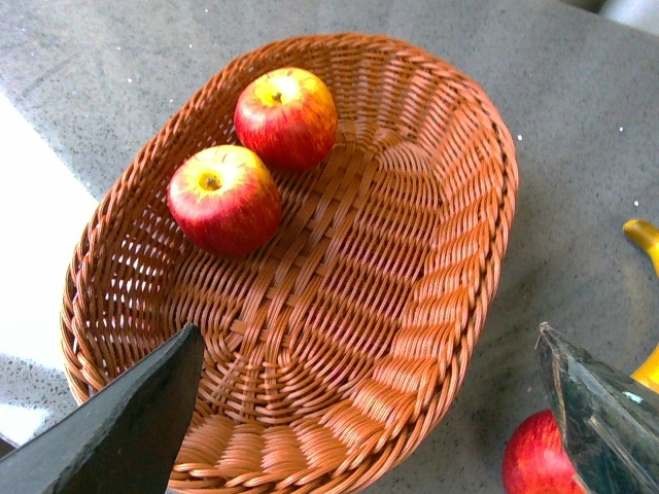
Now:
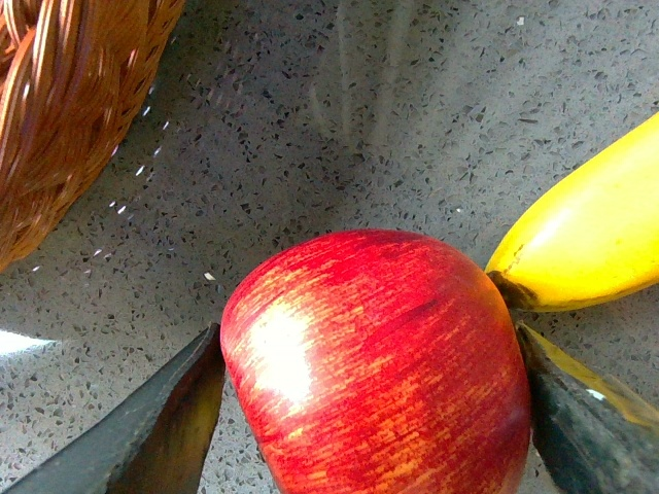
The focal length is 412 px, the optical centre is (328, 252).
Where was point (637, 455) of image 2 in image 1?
on the gripper
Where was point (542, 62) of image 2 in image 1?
[587, 334]
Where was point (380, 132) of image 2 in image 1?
[519, 363]
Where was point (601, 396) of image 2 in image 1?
on the gripper
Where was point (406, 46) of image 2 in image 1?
[524, 321]
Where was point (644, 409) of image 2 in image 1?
on the gripper
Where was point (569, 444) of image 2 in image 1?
on the gripper
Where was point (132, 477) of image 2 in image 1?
on the gripper
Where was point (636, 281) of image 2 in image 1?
out of view
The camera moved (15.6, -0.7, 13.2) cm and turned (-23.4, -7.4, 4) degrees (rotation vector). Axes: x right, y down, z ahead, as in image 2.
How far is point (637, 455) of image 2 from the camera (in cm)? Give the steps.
Match in image 1: it moves with the camera, so can't triangulate
Depth ≈ 6.2 cm
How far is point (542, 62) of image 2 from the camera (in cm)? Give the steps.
Match in image 1: (587, 334)
Lens distortion: small
Without the rotation = (587, 334) rotated by (23.4, 7.4, -4) degrees = (672, 140)
Shift in x = 672 - 542 = 130 px
Pixels from centre = 672 - 328 = 344 px
Depth = (focal length · move right - pixels from centre · move ahead) / shift = (412 · 15.6 - 344 · 13.2) / 130 = (6427.2 - 4540.8) / 130 = 1886.4 / 130 = 14.5 cm
